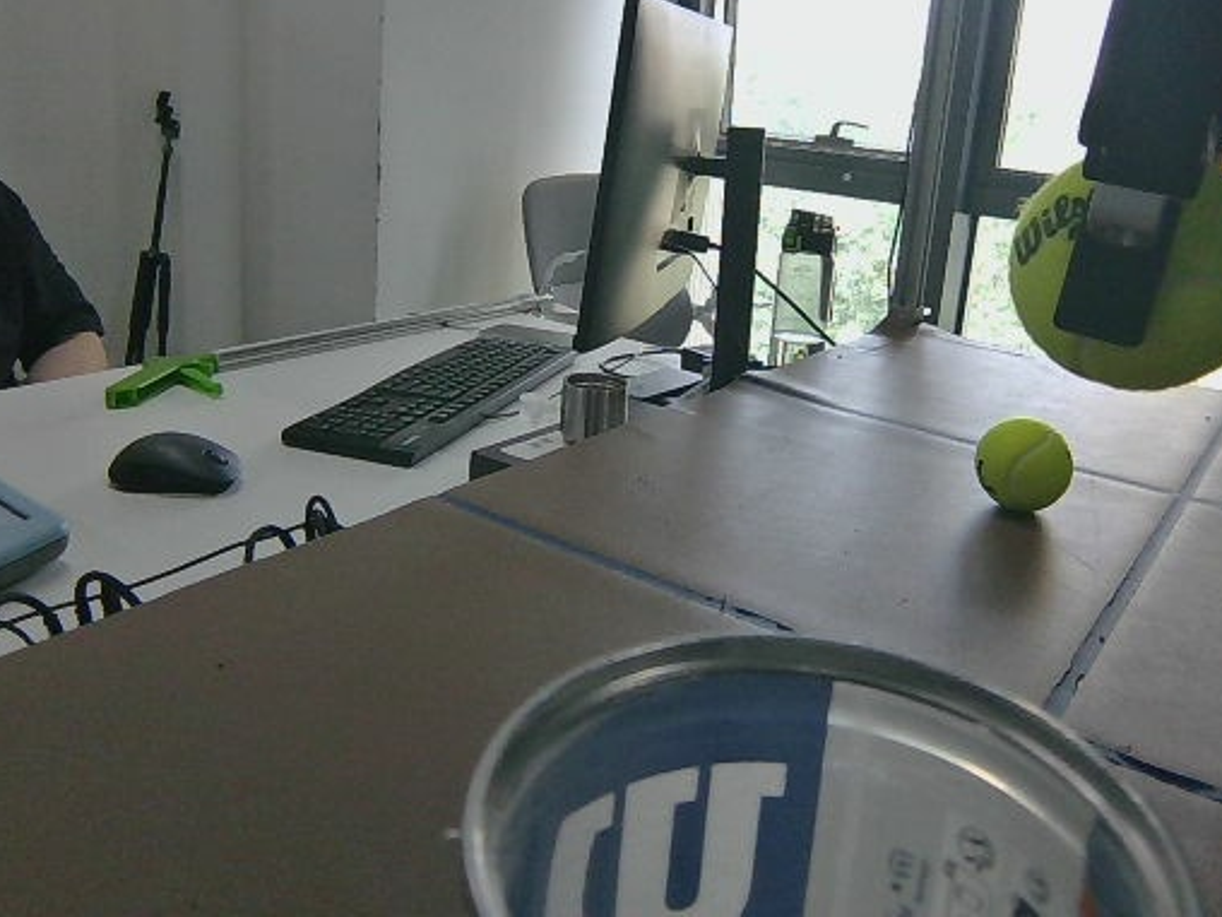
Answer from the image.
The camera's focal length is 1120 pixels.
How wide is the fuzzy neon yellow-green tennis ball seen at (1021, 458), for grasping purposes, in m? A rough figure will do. 0.07 metres
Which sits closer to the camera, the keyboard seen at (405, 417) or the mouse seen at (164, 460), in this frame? the mouse
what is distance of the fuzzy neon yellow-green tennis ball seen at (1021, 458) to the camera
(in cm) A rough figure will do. Roughly 78 centimetres from the viewpoint.
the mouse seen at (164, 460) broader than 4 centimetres yes
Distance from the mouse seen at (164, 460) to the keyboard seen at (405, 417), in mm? It's about 249 millimetres.
